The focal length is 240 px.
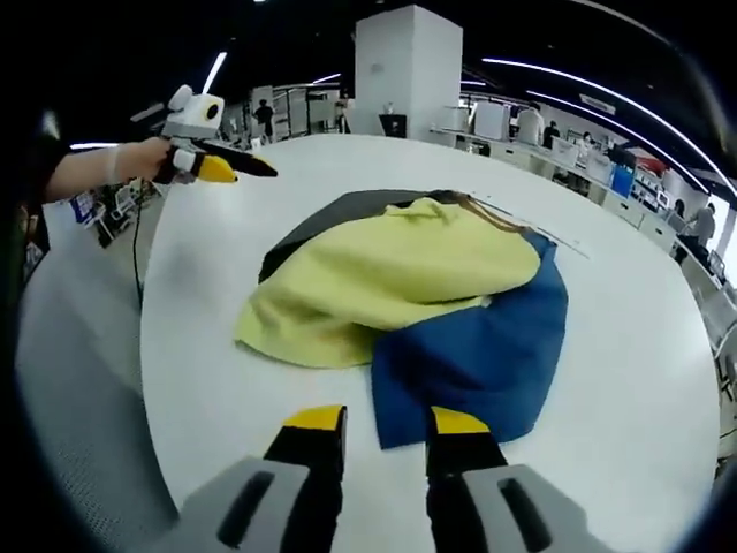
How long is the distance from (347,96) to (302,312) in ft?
11.996

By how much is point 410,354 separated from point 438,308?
6.2 cm

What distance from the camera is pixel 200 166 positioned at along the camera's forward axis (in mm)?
181

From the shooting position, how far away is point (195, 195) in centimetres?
53.9

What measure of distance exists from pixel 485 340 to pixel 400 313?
2.49 inches

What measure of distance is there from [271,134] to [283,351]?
21.327 ft

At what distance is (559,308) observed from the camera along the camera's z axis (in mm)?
199

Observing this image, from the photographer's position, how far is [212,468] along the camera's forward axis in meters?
0.095

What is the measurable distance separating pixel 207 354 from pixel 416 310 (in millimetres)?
178

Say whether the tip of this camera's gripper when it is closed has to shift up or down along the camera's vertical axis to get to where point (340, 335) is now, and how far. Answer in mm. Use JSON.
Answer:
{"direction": "up", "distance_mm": 25}

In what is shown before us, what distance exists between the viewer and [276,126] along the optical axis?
177.84 inches

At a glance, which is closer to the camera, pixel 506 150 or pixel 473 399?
pixel 473 399

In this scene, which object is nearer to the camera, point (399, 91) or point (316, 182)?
point (316, 182)

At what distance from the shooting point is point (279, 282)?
0.164 meters

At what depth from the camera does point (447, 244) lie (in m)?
0.269

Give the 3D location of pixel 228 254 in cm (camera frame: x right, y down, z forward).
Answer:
(-20.3, -5.2, 27.4)

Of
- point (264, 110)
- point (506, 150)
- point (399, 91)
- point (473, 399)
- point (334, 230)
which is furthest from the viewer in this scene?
point (264, 110)

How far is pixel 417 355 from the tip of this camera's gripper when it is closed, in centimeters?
2.6

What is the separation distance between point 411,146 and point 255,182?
0.682 m

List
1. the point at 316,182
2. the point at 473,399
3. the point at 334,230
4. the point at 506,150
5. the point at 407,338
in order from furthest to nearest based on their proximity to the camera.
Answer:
1. the point at 506,150
2. the point at 316,182
3. the point at 334,230
4. the point at 407,338
5. the point at 473,399

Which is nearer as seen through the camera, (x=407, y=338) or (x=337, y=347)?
(x=407, y=338)

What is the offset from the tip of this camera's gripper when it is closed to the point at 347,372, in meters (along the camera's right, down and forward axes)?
(-0.035, -0.001, 0.032)

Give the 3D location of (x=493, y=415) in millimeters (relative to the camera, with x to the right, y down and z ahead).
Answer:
(64, 70, 116)

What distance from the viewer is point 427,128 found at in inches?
92.63

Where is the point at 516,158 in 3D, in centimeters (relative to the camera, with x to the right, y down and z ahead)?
(122.9, -122.6, 170.9)

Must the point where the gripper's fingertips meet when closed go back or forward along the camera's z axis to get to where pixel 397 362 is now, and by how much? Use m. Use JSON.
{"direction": "forward", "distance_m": 0.025}

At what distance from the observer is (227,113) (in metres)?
3.706
